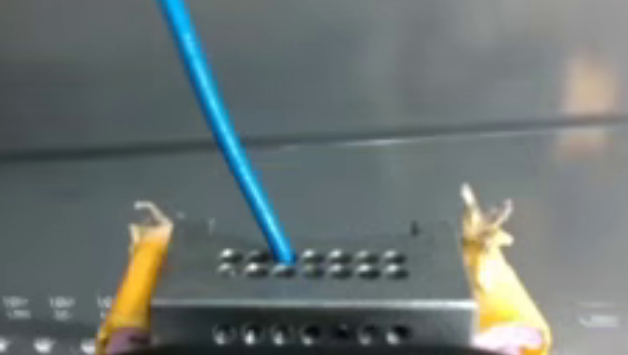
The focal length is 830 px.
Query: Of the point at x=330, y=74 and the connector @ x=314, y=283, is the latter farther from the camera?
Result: no
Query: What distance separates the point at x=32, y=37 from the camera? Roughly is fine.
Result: 11 in or so.
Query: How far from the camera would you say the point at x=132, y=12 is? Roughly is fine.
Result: 10 in.
